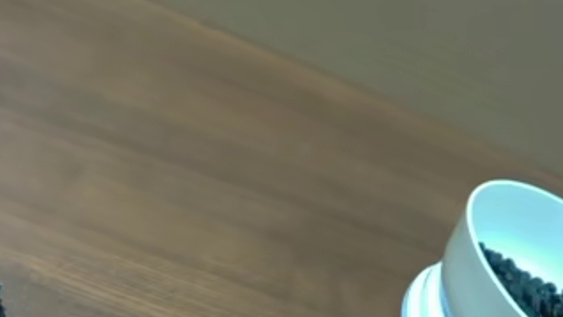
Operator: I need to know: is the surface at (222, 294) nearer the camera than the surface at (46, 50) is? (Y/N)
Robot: Y
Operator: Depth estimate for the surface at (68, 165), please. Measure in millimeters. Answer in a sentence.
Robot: The surface at (68, 165) appears at a camera distance of 392 mm.
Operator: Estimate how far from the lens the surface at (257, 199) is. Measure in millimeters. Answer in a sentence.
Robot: Seen from the camera, the surface at (257, 199) lies at a depth of 447 mm.
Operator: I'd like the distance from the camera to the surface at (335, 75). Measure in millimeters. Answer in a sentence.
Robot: The distance from the camera to the surface at (335, 75) comes out to 656 mm.
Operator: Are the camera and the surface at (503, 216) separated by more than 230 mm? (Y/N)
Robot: Y
